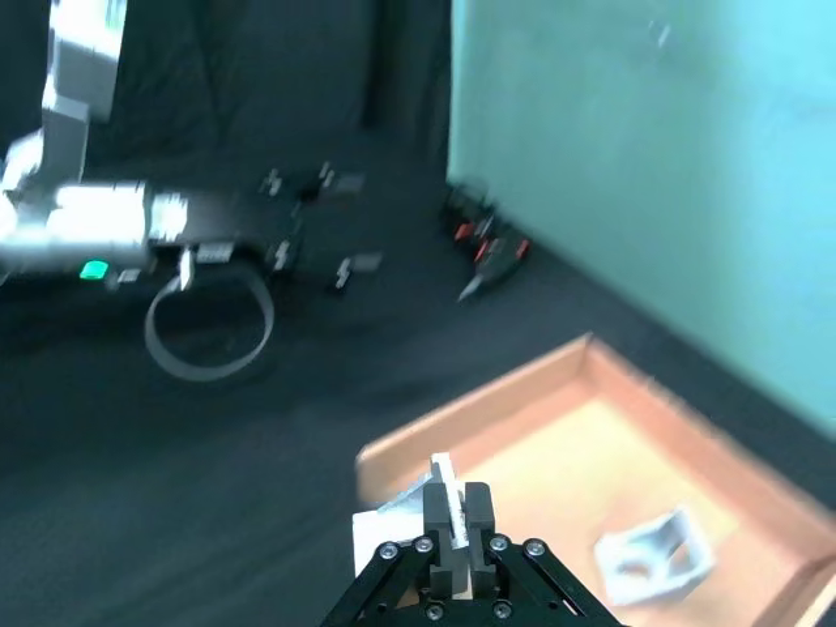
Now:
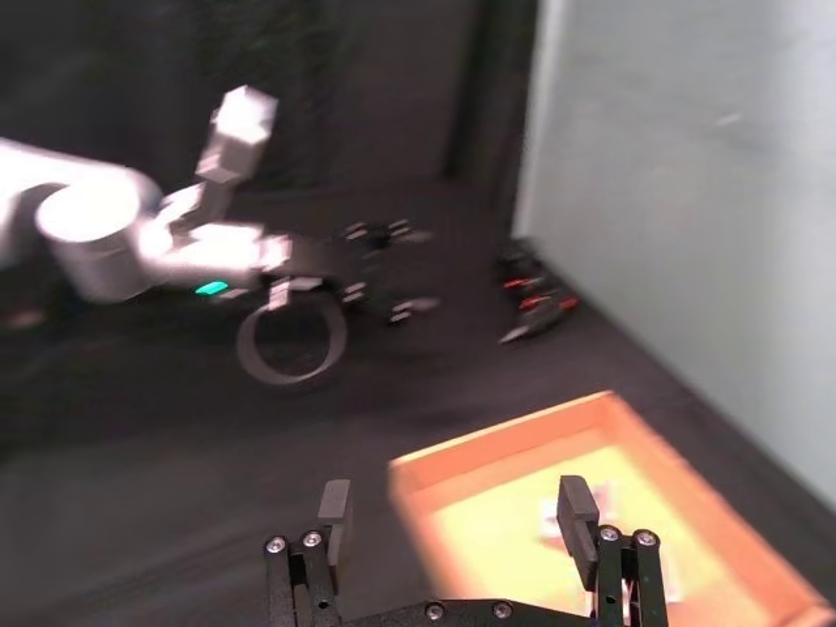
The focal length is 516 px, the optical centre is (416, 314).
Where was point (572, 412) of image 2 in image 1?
[553, 366]
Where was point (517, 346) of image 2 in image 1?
[476, 303]
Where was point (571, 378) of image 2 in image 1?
[540, 328]
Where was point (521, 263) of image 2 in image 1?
[467, 210]
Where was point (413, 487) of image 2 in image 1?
[386, 479]
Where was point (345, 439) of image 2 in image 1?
[294, 436]
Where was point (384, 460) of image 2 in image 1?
[350, 452]
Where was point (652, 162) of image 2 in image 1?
[585, 91]
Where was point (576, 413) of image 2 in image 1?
[557, 367]
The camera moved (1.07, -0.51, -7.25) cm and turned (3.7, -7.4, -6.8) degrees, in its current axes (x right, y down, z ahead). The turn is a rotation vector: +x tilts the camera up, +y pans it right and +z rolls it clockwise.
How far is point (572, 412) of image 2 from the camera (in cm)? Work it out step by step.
Same point in image 1: (553, 366)
Lens distortion: small
Without the rotation = (553, 366) rotated by (-3.7, 7.4, 6.8) degrees = (619, 424)
Shift in x = 619 - 572 = 47 px
Pixels from centre = 619 - 416 = 203 px
Depth = (focal length * move right - pixels from centre * move ahead) / shift = (516 * 1.07 - 203 * (-7.25)) / 47 = (552.12 - (-1471.75)) / 47 = 2023.87 / 47 = 43.1 cm
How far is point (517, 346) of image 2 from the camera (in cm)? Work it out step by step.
Same point in image 1: (476, 303)
Lens distortion: small
Without the rotation = (476, 303) rotated by (-3.7, 7.4, 6.8) degrees = (544, 348)
Shift in x = 544 - 517 = 27 px
Pixels from centre = 544 - 416 = 128 px
Depth = (focal length * move right - pixels from centre * move ahead) / shift = (516 * 1.07 - 128 * (-7.25)) / 27 = (552.12 - (-928)) / 27 = 1480.12 / 27 = 54.8 cm
